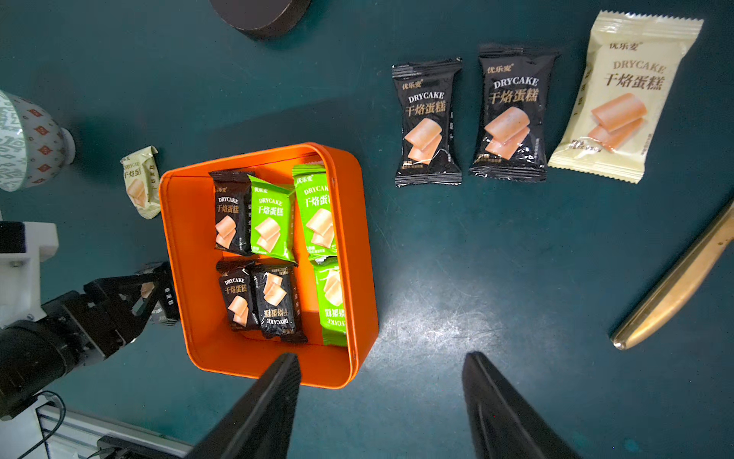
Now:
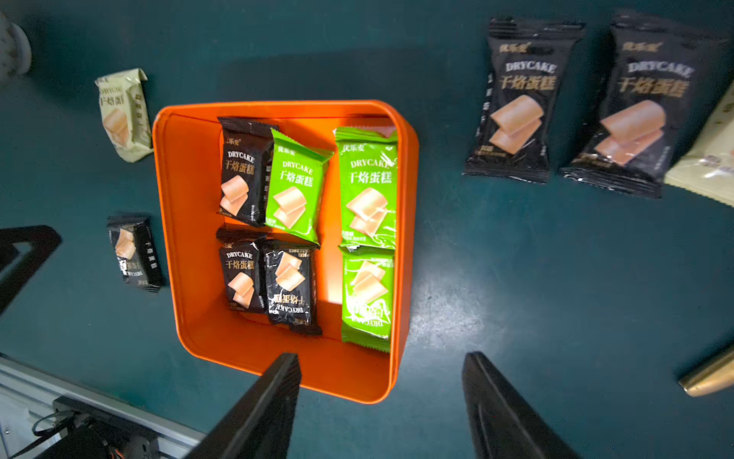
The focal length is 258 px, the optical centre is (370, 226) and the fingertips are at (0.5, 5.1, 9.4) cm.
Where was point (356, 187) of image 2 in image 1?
[312, 210]
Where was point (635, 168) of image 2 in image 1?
[519, 159]
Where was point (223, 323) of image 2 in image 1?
[226, 342]
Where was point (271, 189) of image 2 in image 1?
[253, 223]
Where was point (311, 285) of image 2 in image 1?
[293, 298]
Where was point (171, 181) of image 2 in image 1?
[175, 228]
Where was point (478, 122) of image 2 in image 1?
[401, 144]
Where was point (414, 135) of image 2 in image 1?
[355, 162]
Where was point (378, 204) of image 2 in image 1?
[329, 220]
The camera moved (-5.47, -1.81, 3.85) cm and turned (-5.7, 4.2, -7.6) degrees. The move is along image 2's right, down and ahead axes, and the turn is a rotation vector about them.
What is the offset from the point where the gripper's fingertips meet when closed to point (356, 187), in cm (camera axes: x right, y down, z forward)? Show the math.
In image 1: (312, 210)
Lens distortion: small
Corrected for the turn = (312, 210) rotated by (5.7, -4.2, 7.6) degrees = (295, 174)
Parallax in x = 295 − 356 = -61 px
Pixels from centre = 295 − 370 = -75 px
Depth = (focal length × move right − pixels from centre × move ahead) / parallax = (258 × (-5.47) − (-75) × 3.85) / (-61) = (-1411.26 − (-288.75)) / (-61) = -1122.51 / (-61) = 18.4 cm
Right of the camera ≈ -1.0 cm
Down from the camera ≈ -2.6 cm
Offset = (right, down, depth) − fingertips = (-1.0, -2.6, 18.4) − (0.5, 5.1, 9.4) = (-1.5, -7.7, 9.0) cm
Between the fingers? no
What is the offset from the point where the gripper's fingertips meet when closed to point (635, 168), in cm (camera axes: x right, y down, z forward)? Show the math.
In image 1: (519, 159)
Lens distortion: small
Corrected for the turn = (519, 159) rotated by (5.7, -4.2, 7.6) degrees = (507, 153)
Parallax in x = 507 − 635 = -128 px
Pixels from centre = 507 − 370 = 137 px
Depth = (focal length × move right − pixels from centre × move ahead) / parallax = (258 × (-5.47) − 137 × 3.85) / (-128) = (-1411.26 − 527.45) / (-128) = -1938.71 / (-128) = 15.1 cm
Right of the camera ≈ 15.6 cm
Down from the camera ≈ -3.2 cm
Offset = (right, down, depth) − fingertips = (15.6, -3.2, 15.1) − (0.5, 5.1, 9.4) = (15.1, -8.3, 5.7) cm
Between the fingers? no
